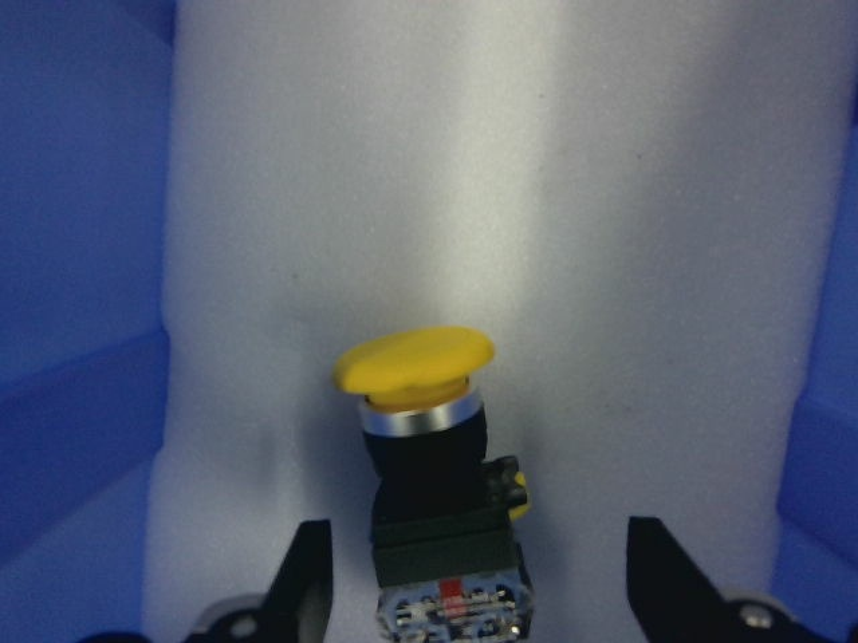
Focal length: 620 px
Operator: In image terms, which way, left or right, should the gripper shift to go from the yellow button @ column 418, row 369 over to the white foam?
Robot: right
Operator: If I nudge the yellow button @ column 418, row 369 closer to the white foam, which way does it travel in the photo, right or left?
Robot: right
